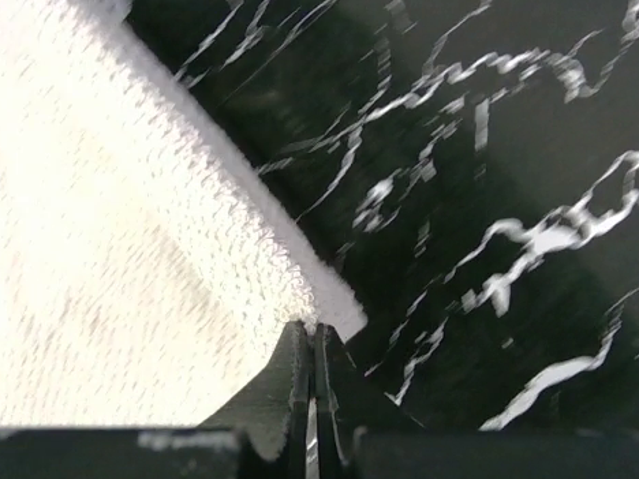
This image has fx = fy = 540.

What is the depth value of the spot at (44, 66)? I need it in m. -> 0.220 meters
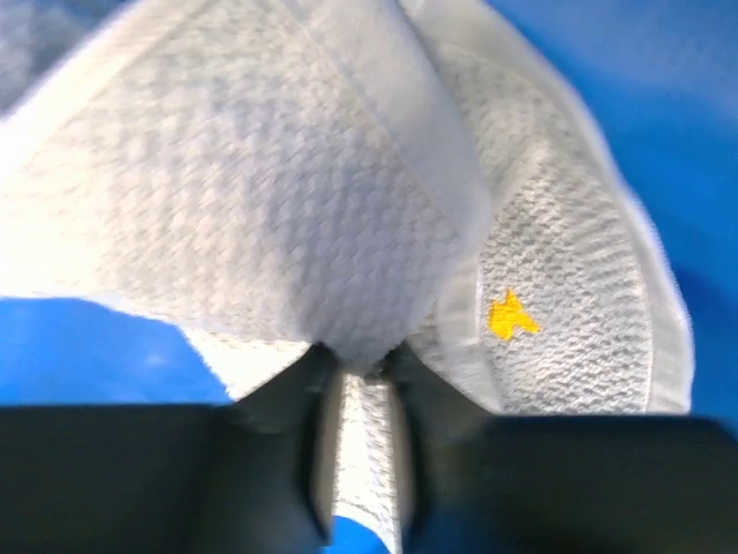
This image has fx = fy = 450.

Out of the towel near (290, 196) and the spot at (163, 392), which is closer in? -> the towel near (290, 196)
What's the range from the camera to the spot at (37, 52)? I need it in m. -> 0.114 meters
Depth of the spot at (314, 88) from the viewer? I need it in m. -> 0.116 meters
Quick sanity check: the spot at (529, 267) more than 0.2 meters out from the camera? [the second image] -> no
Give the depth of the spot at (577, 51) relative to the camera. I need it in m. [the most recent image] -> 0.136 meters
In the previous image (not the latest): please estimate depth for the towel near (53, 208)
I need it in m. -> 0.219 meters
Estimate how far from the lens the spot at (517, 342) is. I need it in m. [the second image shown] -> 0.160 meters
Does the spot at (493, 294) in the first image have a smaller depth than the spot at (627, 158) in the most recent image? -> no
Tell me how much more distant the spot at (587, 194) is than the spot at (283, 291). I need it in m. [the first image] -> 0.043 meters
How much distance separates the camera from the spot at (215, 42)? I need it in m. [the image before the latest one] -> 0.218 meters
